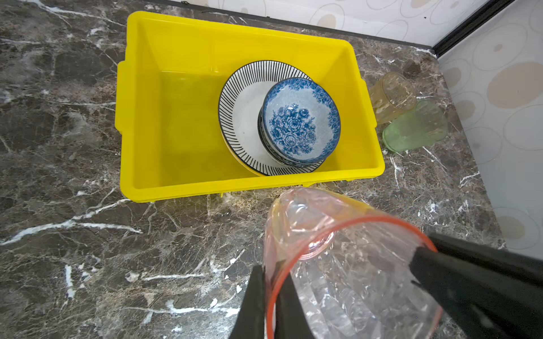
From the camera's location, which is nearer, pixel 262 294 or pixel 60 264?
pixel 262 294

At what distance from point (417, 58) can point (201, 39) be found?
62.5 cm

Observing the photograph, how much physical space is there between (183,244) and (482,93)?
0.86 m

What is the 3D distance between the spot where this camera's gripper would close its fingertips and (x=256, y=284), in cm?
1.7

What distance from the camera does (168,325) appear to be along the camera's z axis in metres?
0.26

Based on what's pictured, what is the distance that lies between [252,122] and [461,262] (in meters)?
0.30

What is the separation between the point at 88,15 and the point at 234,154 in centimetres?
36.9

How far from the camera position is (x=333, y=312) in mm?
113

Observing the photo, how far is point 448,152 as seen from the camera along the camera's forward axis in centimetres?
50.0

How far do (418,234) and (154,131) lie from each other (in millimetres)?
333

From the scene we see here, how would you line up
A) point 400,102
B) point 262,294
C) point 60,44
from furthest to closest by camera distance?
point 400,102 → point 60,44 → point 262,294

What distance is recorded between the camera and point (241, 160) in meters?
0.28

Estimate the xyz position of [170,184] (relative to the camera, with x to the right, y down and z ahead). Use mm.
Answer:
(-156, 22, 302)

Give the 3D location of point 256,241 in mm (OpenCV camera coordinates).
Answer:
(-22, 114, 321)

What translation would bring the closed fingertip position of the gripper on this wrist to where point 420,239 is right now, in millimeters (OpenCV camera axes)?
(72, -20, -5)

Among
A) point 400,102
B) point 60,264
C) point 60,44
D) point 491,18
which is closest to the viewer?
point 60,264

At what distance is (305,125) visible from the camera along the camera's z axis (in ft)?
1.01

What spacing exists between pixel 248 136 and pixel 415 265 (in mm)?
275

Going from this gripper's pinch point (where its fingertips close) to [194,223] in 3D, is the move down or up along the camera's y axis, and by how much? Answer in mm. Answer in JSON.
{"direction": "down", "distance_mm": 29}

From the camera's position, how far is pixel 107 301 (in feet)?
0.83

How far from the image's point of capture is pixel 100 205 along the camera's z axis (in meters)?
0.28

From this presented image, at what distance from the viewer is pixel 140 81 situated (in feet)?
0.82

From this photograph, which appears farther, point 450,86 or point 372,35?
point 450,86

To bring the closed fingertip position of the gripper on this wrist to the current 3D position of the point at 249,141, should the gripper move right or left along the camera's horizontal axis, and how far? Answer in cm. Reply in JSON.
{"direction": "left", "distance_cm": 3.3}

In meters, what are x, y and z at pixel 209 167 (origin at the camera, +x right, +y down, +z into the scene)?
(-0.101, -0.004, 0.324)

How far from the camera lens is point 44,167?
270mm

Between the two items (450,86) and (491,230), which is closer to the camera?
(491,230)
